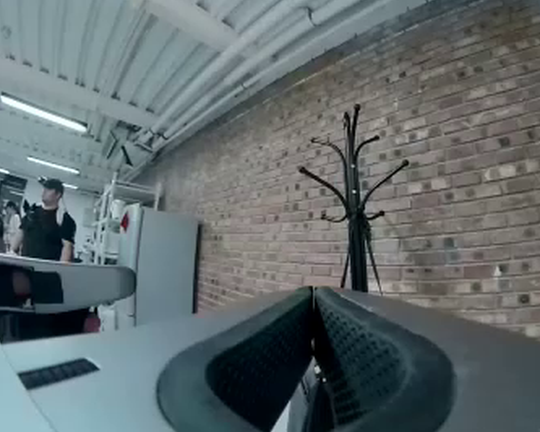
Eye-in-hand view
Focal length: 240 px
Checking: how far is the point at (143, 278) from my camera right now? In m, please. 1.82 m
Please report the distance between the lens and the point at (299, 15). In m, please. 1.14 m
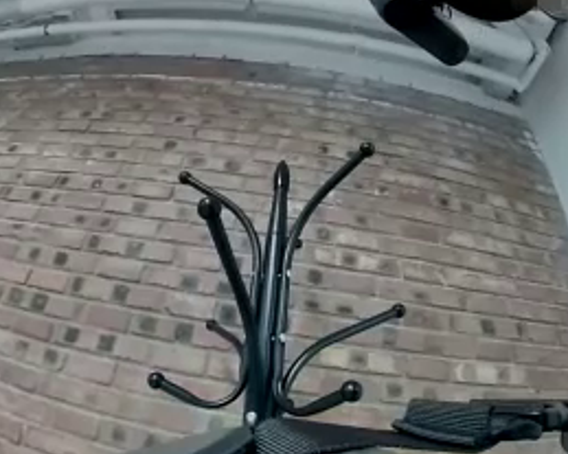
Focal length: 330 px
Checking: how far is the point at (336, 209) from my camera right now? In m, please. 0.86 m
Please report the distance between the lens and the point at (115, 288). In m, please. 0.67 m
